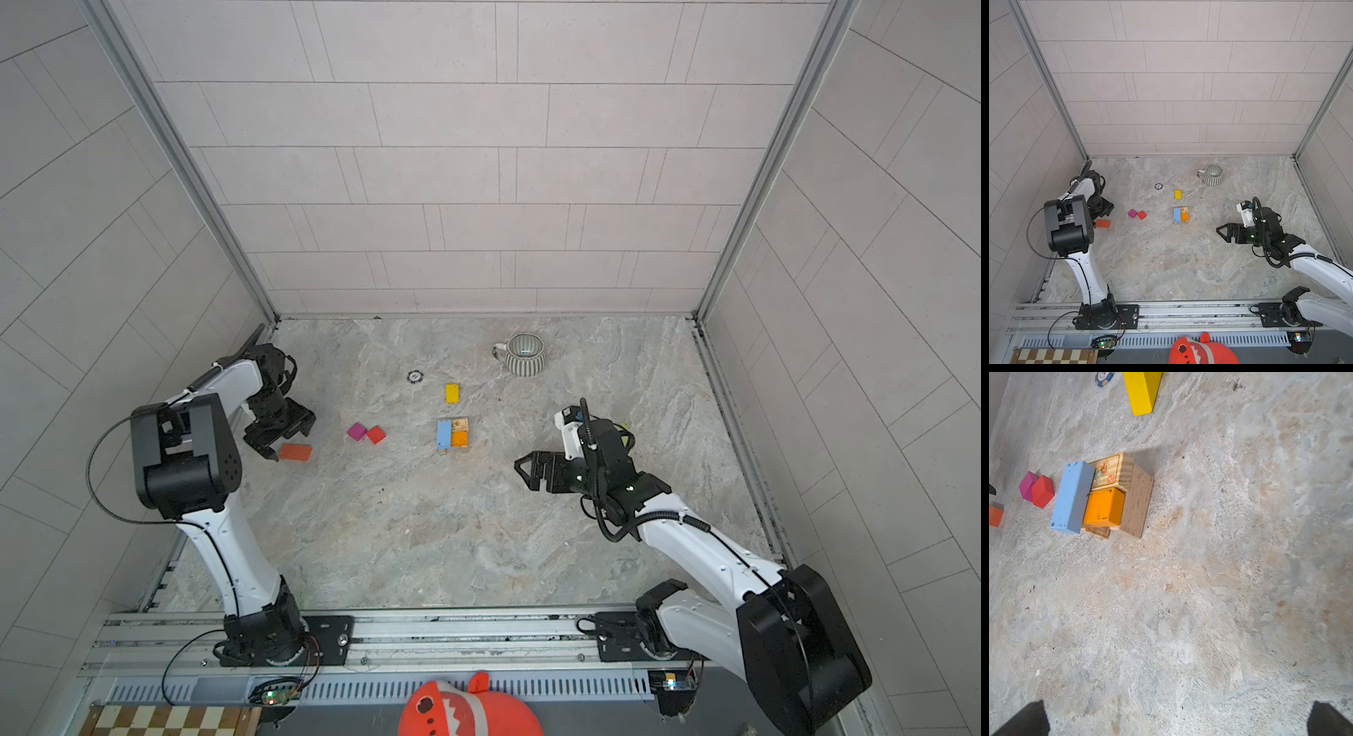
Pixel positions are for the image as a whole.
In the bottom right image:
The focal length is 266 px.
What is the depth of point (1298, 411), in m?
0.196
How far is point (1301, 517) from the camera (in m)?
0.180
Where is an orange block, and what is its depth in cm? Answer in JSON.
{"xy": [1104, 507], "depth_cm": 23.3}
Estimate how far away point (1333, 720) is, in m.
0.080
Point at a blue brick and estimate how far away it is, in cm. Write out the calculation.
Pixel: (1073, 497)
Opposite edges: (1064, 533), (1082, 461)
Span in pixels = √((1082 − 1064)² + (533 − 461)²) = 74 px
Real span ≈ 6.3 cm
Distance from the camera = focal length × real span / span in pixels = 266 × 6.3 / 74 = 22.6 cm
